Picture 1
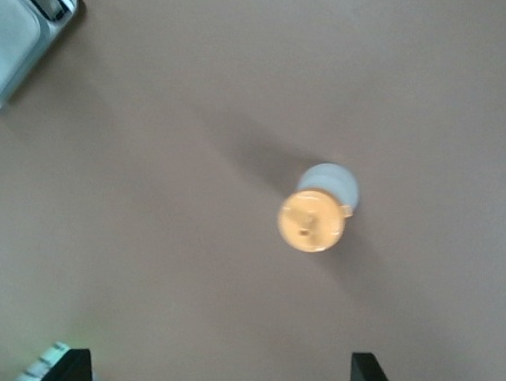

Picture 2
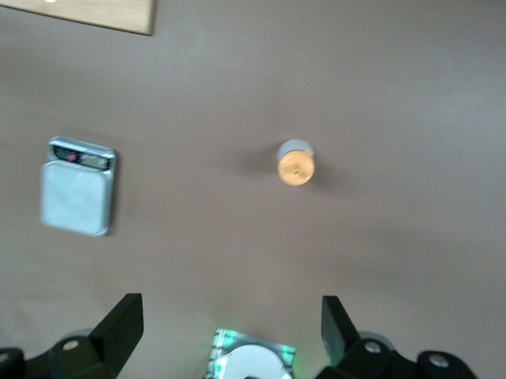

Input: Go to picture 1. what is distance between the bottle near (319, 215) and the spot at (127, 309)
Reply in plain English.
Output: A string stretched from the bottle near (319, 215) to the spot at (127, 309) would measure 0.368 metres.
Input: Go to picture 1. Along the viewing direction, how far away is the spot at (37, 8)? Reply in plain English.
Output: Relative to the camera, the spot at (37, 8) sits at a depth of 0.550 metres.
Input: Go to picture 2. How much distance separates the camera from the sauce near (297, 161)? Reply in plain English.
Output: Relative to the camera, the sauce near (297, 161) sits at a depth of 0.463 metres.
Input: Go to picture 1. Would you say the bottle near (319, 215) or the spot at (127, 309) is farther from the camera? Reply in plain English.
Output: Between the bottle near (319, 215) and the spot at (127, 309), the greater distance from the camera belongs to the spot at (127, 309).
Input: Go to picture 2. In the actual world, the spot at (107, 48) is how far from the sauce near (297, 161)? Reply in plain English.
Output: The straight-line distance between the spot at (107, 48) and the sauce near (297, 161) is 0.462 metres.
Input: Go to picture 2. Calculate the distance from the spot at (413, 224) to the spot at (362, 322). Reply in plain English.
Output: The spot at (413, 224) and the spot at (362, 322) sit about 0.250 metres from each other.
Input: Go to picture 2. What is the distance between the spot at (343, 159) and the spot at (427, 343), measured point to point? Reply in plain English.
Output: The 3D distance between the spot at (343, 159) and the spot at (427, 343) comes to 0.460 metres.
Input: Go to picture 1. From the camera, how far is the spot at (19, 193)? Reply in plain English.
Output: Seen from the camera, the spot at (19, 193) lies at a depth of 0.630 metres.
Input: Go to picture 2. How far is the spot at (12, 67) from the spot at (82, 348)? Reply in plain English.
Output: In the real scene, the spot at (12, 67) and the spot at (82, 348) are separated by 0.777 metres, point to point.
